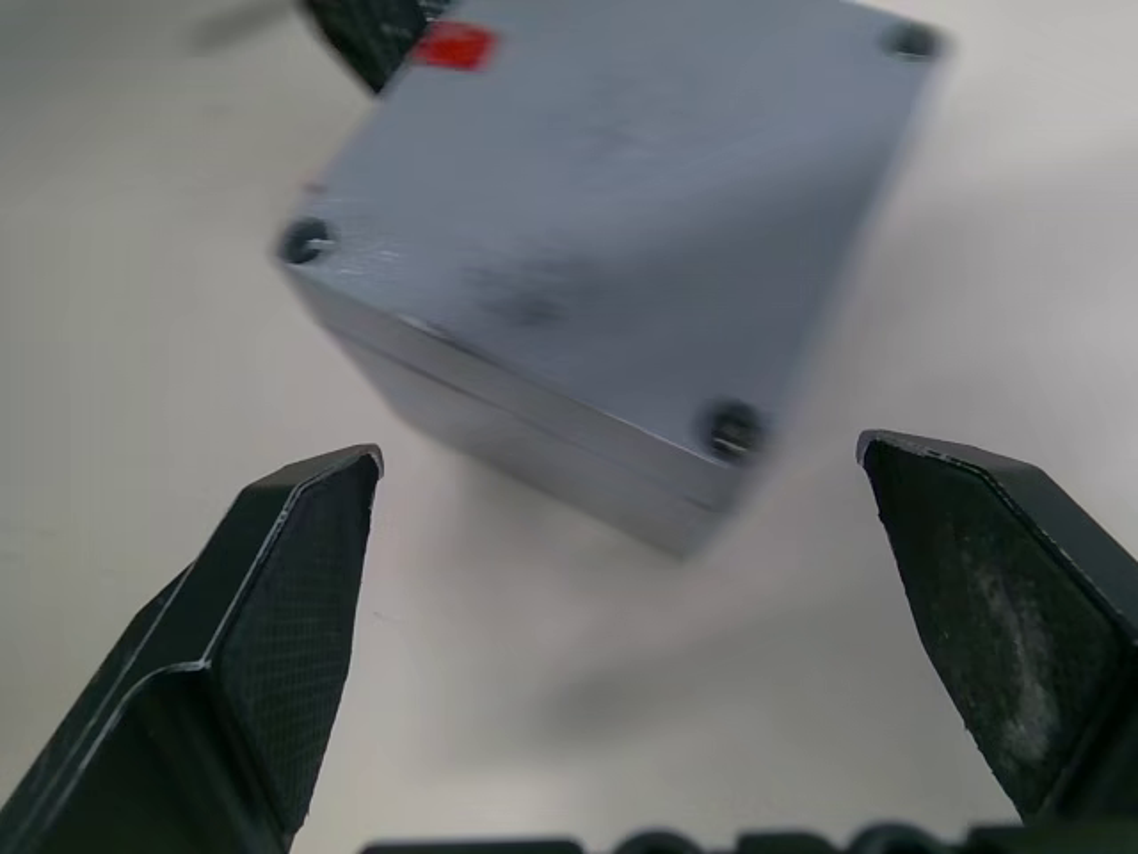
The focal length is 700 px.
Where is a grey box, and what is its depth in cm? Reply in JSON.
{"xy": [575, 244], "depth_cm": 9.5}
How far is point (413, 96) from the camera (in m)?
0.105
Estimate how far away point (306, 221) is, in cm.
9.7
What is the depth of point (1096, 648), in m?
0.058
